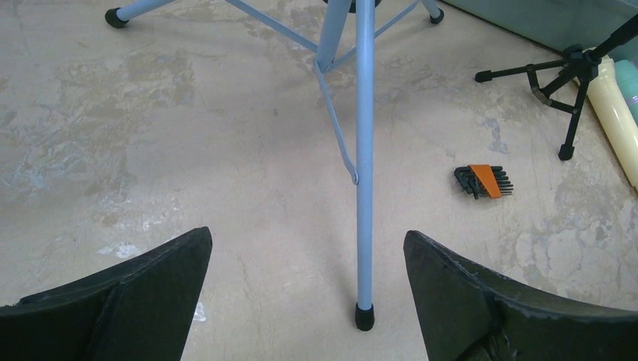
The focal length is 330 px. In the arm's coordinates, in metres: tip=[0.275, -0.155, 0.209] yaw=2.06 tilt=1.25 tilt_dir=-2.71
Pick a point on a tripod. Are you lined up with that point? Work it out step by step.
Tripod: at (578, 62)
Going straight down, the gripper lands at: (283, 283)
Error right in the picture: about 0.347 m
Error up in the picture: about 0.260 m
Picture right, in the arm's axes = (cos(yaw), sin(yaw)) = (cos(2.06), sin(2.06)) = (-0.470, 0.883)
Picture up, in the arm's axes = (-sin(yaw), cos(yaw)) = (-0.883, -0.470)
Move = error right * picture right + error up * picture up = 0.347 * (-0.470, 0.883) + 0.260 * (-0.883, -0.470) = (-0.393, 0.184) m
Goal = tip + move = (0.275, -0.155) + (-0.393, 0.184) = (-0.118, 0.029) m
Length of the move = sqrt((-0.393)^2 + 0.184^2) = 0.434 m
Lined up (within 0.02 m)? 0.434 >= 0.02, so no
